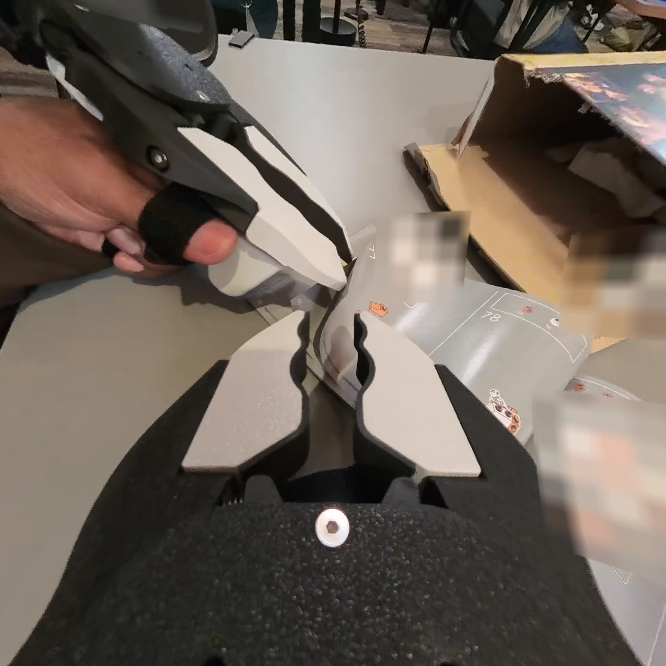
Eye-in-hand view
[request] distance from camera to the spot at pixel (x=159, y=326)? Round it.
[reply] 7 inches
[request] Which one is more in the foreground, the spot at pixel (x=122, y=477) or the spot at pixel (x=575, y=179)?
[reply] the spot at pixel (x=122, y=477)
[request] Need to know the nearer one: the spot at pixel (x=64, y=212) or the spot at pixel (x=404, y=373).
[reply] the spot at pixel (x=404, y=373)
[request] Under 2 inches from the camera, the spot at pixel (x=10, y=12)? Write 1 for yes and 0 for no.
[reply] 0
[request] If I'm looking through this camera, how far away is the spot at pixel (x=477, y=331)? Round it.
[reply] 7 inches
[request] How much is the distance from the spot at pixel (x=122, y=477) to the spot at pixel (x=575, y=179)? Round it.
[reply] 18 inches
